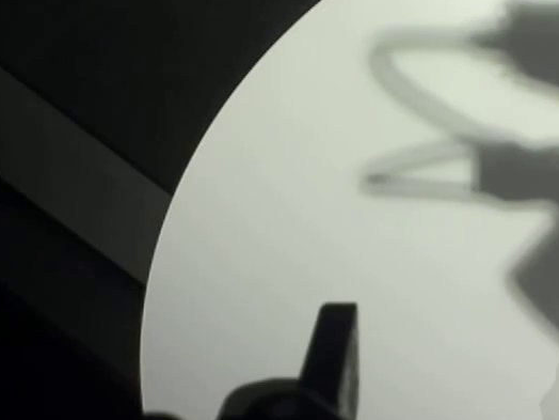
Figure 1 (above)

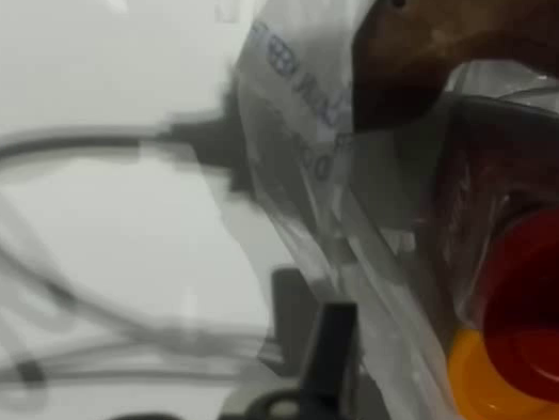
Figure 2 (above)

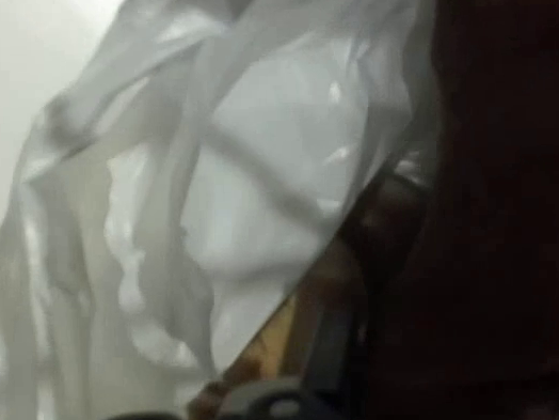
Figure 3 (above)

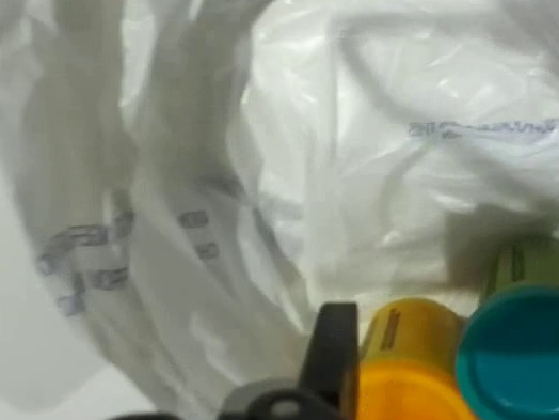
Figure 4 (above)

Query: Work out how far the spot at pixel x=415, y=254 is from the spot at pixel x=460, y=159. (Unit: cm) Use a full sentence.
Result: Going straight from the spot at pixel x=415, y=254 to the spot at pixel x=460, y=159 covers 3.9 cm.
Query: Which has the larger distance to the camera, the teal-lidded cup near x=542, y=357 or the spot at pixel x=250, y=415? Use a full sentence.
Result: Of the teal-lidded cup near x=542, y=357 and the spot at pixel x=250, y=415, the one with the larger depth is the teal-lidded cup near x=542, y=357.
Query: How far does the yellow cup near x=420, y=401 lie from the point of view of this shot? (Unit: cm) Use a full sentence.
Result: The camera sees the yellow cup near x=420, y=401 at a depth of 22.3 cm.
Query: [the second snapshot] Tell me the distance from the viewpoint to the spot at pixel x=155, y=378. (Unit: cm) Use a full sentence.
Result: In camera coordinates, the spot at pixel x=155, y=378 has a depth of 30.8 cm.
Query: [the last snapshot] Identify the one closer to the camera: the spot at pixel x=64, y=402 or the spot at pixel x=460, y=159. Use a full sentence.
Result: Of the spot at pixel x=64, y=402 and the spot at pixel x=460, y=159, nearest the camera position is the spot at pixel x=460, y=159.
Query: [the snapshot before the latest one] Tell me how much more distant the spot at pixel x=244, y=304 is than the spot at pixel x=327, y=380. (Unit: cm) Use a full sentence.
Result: The spot at pixel x=244, y=304 is farther from the camera than the spot at pixel x=327, y=380 by 5.0 cm.
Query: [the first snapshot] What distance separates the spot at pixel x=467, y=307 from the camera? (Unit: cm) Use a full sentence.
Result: The spot at pixel x=467, y=307 is at a depth of 63.3 cm.
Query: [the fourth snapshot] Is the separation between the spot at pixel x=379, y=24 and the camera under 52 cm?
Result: Yes.
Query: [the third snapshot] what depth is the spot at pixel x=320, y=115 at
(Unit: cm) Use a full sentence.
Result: Seen from the camera, the spot at pixel x=320, y=115 lies at a depth of 17.0 cm.
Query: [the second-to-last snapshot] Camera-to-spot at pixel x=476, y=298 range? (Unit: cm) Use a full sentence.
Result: The distance between the lens and the spot at pixel x=476, y=298 is 15.4 cm.
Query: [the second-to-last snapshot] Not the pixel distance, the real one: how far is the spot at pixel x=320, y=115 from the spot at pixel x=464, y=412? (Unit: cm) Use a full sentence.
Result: Going straight from the spot at pixel x=320, y=115 to the spot at pixel x=464, y=412 covers 7.1 cm.
